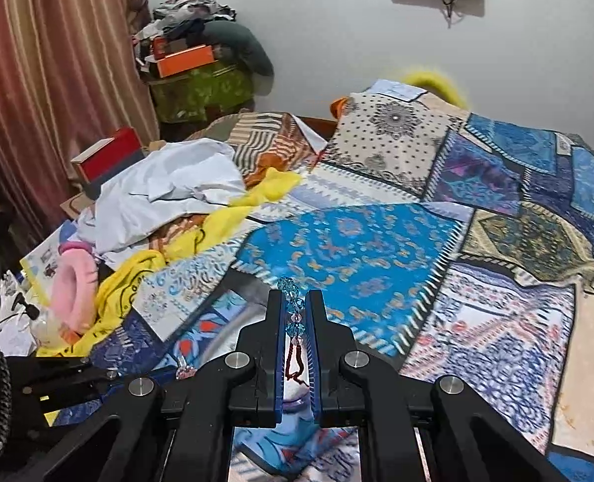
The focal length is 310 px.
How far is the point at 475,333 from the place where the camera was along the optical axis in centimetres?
24.9

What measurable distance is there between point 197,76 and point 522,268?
1.489 metres

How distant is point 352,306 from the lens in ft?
1.004

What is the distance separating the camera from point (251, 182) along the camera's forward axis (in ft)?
2.843

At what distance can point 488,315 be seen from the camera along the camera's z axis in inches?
10.41

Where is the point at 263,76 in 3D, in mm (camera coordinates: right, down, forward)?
(-188, -944, 1582)

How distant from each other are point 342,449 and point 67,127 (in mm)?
1797

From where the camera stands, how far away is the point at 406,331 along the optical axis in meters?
0.276

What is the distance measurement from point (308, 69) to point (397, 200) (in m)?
1.236

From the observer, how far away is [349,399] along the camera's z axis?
0.069m

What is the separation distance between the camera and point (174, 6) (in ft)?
3.847

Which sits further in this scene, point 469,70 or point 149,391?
point 469,70

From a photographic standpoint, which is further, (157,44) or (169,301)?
(157,44)

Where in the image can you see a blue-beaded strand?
(292, 294)

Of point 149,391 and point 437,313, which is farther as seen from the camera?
point 437,313

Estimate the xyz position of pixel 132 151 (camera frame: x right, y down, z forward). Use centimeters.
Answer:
(-64.2, -34.3, 103.7)

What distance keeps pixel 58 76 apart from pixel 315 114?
4.824 feet

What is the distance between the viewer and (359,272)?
1.087 ft
